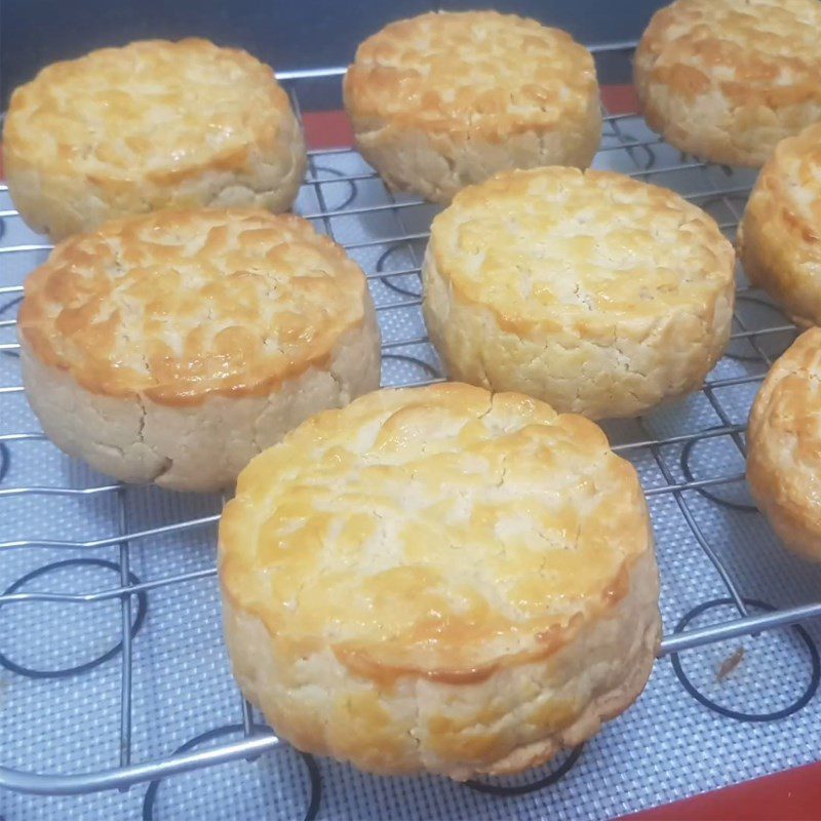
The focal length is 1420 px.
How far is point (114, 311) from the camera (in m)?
0.292
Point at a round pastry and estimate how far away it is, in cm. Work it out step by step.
Position in the image: (438, 584)
Edge pixels: (223, 584), (657, 581)
Span in pixels = √((657 - 223)² + (584 - 581)²) = 434 px
Real span ≈ 7.4 cm
Depth = focal length · real span / span in pixels = 1420 · 7.4 / 434 = 24.2 cm
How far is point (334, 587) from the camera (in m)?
0.240
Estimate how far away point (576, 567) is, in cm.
24.2
